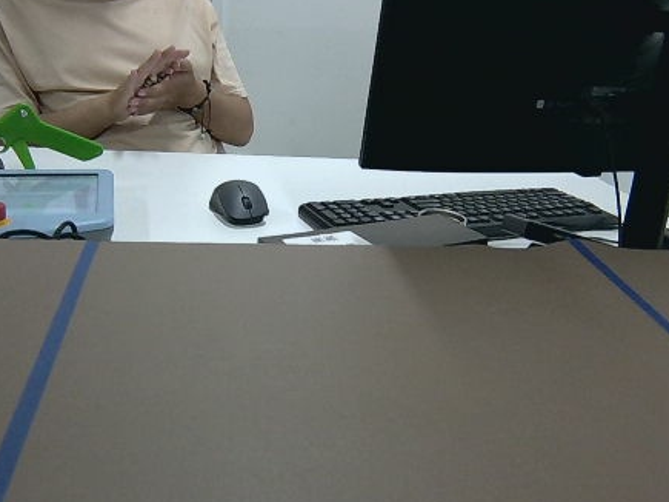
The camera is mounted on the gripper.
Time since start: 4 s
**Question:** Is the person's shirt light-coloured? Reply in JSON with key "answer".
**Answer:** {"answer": "yes"}

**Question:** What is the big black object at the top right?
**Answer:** A computer monitor

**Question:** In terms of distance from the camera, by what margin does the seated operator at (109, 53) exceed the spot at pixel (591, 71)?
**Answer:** approx. 601 millimeters

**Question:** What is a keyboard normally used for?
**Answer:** Typing on a computer

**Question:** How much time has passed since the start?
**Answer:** 4 seconds

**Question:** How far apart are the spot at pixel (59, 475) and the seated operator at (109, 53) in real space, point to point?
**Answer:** approx. 1152 millimeters

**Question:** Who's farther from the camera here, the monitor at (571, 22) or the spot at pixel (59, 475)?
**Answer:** the monitor at (571, 22)

